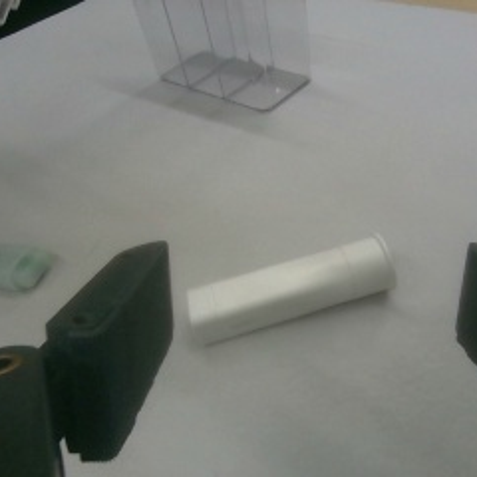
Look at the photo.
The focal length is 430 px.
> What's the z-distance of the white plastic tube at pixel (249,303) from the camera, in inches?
7 in.
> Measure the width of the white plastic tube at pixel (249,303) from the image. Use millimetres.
24 mm.
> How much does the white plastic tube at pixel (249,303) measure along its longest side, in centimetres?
9 cm.
